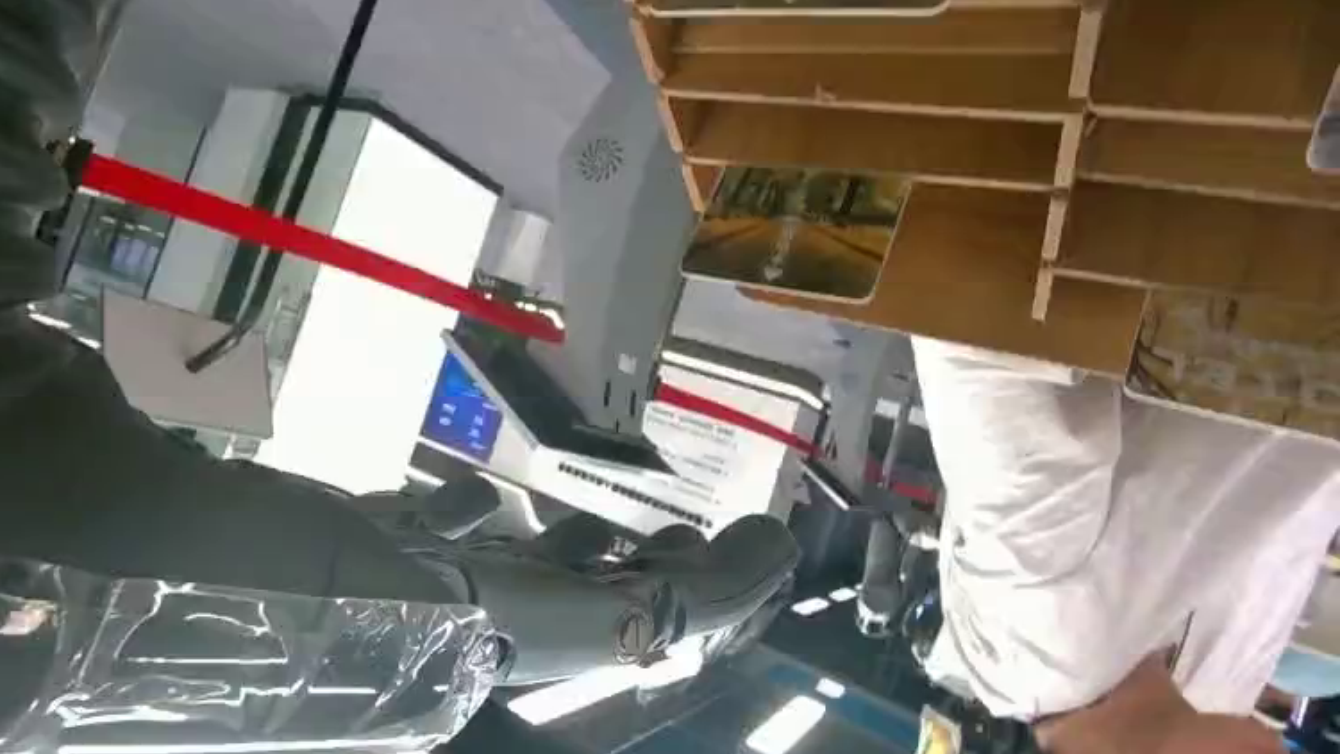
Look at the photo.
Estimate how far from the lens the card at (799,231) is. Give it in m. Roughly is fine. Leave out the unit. 0.18
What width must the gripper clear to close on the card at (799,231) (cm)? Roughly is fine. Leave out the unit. 4
